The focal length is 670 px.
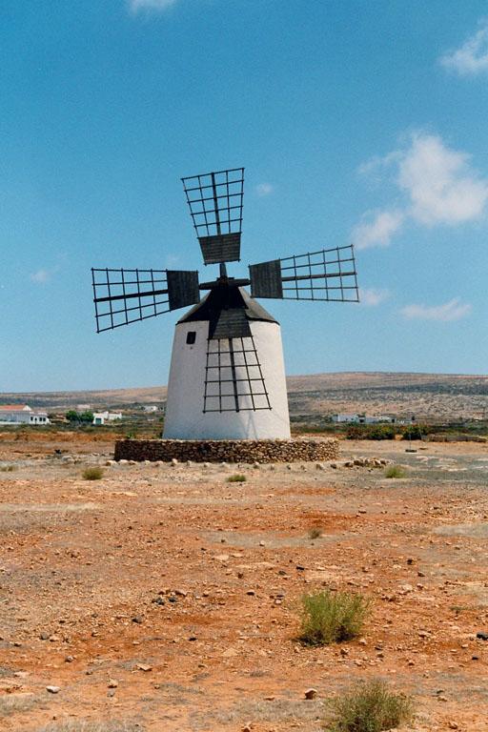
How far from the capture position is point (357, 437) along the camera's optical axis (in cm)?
4688

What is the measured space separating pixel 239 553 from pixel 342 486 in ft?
28.9

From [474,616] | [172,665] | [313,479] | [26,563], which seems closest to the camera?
[172,665]

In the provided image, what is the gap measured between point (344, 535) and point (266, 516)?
2.29 metres

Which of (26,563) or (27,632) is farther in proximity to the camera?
(26,563)

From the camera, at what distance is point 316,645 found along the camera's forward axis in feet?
19.8

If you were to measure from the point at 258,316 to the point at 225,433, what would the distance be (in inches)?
183

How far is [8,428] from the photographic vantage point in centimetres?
7075

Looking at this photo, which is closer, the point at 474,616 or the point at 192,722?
the point at 192,722

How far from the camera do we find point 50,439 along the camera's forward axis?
51812 mm

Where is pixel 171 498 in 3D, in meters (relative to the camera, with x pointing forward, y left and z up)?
(15.51, 1.68, -3.03)

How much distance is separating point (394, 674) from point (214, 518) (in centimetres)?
748

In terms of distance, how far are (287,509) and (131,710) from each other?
30.5 feet

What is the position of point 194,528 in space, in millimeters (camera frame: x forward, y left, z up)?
(11570, 842, -2787)

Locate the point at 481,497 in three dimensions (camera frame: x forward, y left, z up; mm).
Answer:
(15531, -5475, -3017)

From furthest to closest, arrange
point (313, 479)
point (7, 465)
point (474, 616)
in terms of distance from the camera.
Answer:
point (7, 465), point (313, 479), point (474, 616)

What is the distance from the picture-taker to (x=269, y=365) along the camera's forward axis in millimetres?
26172

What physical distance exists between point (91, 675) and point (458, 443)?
38.5m

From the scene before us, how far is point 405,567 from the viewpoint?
348 inches

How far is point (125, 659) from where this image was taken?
583 cm

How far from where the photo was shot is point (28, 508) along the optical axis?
13344 mm

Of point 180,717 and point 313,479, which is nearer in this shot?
point 180,717

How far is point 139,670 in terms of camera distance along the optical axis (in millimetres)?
5551
